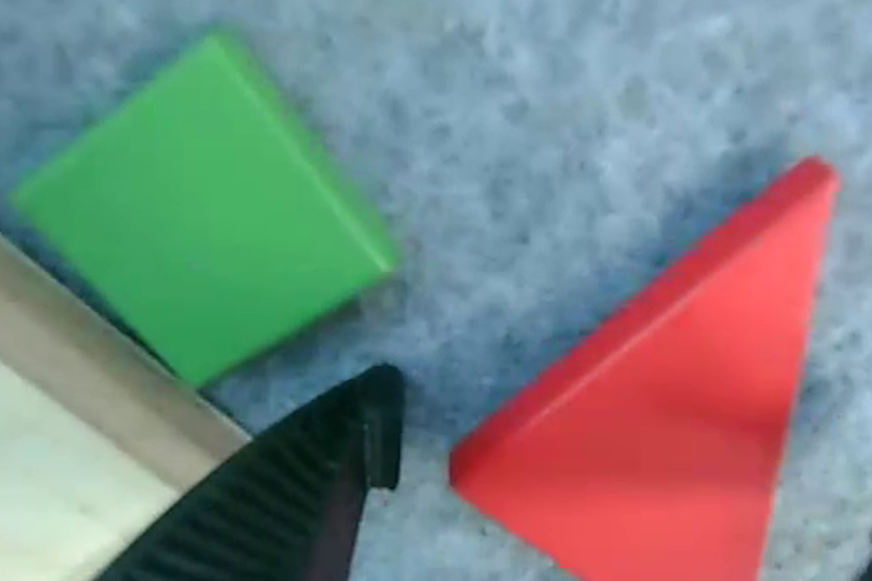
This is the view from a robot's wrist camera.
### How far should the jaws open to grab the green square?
3.5 cm

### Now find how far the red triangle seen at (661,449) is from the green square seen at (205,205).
7.0 cm

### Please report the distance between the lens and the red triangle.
10.7 cm

